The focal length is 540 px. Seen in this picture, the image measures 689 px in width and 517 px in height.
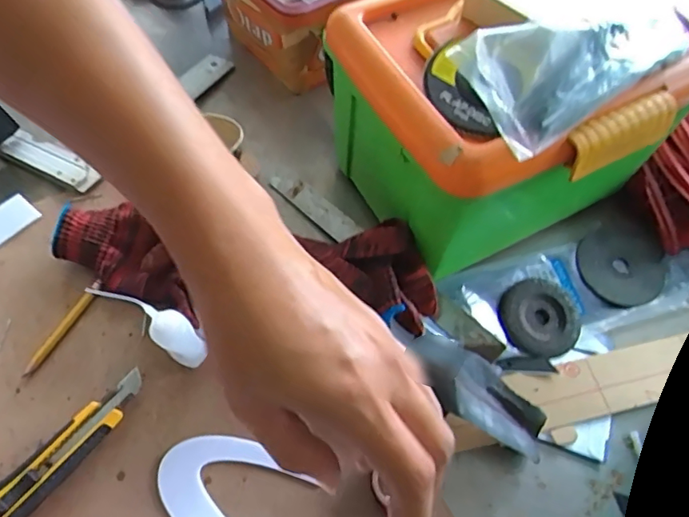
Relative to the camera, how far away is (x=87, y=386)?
1.484 ft

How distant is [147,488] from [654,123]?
0.481 meters

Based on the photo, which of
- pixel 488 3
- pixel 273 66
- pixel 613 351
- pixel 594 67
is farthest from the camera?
pixel 273 66

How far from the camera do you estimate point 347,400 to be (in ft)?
0.743

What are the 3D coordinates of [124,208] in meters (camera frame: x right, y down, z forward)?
(-0.207, -0.047, 0.508)

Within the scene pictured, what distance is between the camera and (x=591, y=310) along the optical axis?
529mm

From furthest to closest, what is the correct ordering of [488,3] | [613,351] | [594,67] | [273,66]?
[273,66], [613,351], [488,3], [594,67]

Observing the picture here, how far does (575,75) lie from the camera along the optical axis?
14.80 inches

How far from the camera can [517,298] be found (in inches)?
20.16

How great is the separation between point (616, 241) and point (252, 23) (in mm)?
472

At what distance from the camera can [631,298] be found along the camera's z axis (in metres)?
0.531

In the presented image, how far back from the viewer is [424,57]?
43.1 cm

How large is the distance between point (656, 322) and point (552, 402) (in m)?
0.141

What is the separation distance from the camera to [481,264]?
0.536m

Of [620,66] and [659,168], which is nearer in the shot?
[620,66]

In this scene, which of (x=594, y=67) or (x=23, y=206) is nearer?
(x=594, y=67)

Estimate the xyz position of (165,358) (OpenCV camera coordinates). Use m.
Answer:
(-0.156, 0.088, 0.471)

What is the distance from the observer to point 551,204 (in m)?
0.549

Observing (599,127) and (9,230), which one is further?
(9,230)

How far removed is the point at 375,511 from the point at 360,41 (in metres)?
0.368

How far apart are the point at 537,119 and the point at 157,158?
264 millimetres

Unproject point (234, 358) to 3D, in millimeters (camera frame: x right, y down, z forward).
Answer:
(-49, 45, 242)

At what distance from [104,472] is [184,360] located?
0.103 metres
